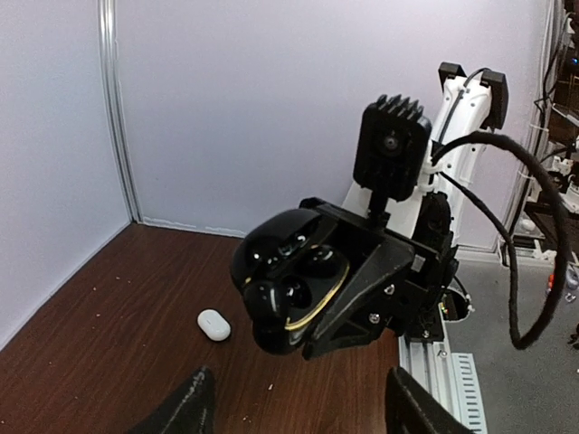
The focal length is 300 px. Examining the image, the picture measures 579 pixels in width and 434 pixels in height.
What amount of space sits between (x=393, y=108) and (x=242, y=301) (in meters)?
0.47

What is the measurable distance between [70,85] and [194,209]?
0.46m

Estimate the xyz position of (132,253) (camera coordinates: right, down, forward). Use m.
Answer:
(-0.396, 0.065, 0.658)

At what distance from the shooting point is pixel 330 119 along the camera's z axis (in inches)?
24.02

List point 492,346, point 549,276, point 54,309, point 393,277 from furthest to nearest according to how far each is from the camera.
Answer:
point 549,276
point 54,309
point 492,346
point 393,277

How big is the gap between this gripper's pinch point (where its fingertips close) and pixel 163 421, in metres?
0.05

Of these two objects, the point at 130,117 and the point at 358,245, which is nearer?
the point at 358,245

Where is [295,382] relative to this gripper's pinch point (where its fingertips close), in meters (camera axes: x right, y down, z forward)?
(-0.004, 0.169, 0.304)

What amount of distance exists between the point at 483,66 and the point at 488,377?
57.6 centimetres

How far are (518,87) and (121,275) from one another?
0.95 metres

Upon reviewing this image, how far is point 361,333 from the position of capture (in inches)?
6.82

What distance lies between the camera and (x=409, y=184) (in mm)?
163

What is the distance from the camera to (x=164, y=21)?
21.77 inches

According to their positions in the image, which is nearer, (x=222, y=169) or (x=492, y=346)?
(x=492, y=346)

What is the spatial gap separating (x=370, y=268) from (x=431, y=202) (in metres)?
0.16

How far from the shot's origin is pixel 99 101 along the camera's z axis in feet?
2.07

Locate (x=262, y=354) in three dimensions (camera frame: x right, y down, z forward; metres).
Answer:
(-0.053, 0.198, 0.439)

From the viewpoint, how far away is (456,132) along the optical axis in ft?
1.03

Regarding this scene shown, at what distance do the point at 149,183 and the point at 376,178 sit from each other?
76.9 centimetres

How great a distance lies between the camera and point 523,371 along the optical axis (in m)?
0.37

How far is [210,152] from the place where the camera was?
700mm

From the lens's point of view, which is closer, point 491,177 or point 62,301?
point 62,301

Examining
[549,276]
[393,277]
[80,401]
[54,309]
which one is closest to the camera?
[393,277]

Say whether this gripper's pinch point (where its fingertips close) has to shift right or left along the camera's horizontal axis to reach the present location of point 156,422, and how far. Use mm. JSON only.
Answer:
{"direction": "left", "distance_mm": 36}

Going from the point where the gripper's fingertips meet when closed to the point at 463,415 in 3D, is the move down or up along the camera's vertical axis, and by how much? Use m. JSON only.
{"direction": "down", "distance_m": 0.211}

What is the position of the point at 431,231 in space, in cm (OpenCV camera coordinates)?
(13.3, 0.5, 28.3)

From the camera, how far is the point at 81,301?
0.51 metres
